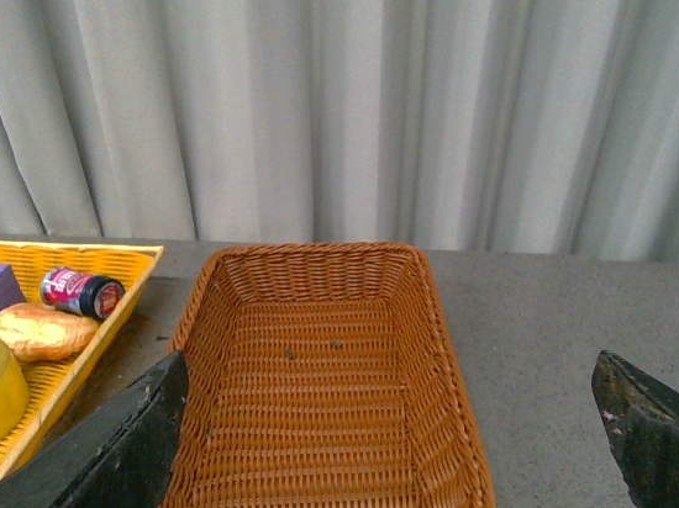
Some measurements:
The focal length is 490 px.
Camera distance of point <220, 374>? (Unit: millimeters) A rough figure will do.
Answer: 456
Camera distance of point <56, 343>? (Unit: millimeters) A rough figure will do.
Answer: 459
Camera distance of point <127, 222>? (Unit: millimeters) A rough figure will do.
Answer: 698
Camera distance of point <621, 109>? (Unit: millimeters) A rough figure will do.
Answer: 617
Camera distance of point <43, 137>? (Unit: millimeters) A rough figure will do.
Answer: 621
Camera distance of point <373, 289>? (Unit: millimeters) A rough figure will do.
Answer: 563
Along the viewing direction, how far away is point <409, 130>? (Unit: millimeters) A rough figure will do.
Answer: 647
